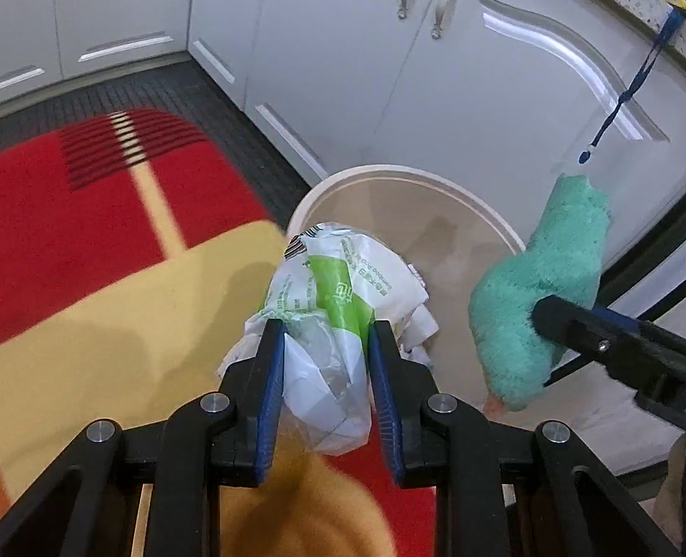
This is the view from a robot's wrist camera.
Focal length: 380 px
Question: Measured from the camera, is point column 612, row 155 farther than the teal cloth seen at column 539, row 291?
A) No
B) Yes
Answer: B

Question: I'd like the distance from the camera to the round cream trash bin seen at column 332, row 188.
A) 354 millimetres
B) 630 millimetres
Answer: A

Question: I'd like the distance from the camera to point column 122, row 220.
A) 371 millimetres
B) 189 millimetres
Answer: B

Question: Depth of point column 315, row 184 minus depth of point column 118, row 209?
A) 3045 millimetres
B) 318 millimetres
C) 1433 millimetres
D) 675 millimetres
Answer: D

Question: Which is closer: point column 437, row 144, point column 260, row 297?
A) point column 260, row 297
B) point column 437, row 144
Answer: A

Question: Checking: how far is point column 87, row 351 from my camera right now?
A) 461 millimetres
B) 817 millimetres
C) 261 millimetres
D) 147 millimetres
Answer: D

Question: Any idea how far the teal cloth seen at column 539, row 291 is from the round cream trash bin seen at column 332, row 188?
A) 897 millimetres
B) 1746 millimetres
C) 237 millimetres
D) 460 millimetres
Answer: C

